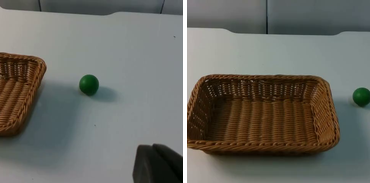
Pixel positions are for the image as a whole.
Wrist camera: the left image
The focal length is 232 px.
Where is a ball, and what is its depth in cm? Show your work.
Pixel: (88, 84)
Endpoints: (79, 80), (98, 89)
Apparent span = sqrt((98 - 79)^2 + (89 - 80)^2) = 21 px
Physical span ≈ 4.4 cm
Depth = focal length * physical span / apparent span = 232 * 4.4 / 21 = 48.6 cm
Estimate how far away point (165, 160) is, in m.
0.101
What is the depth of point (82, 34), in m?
0.673
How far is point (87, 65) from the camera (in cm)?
58.5
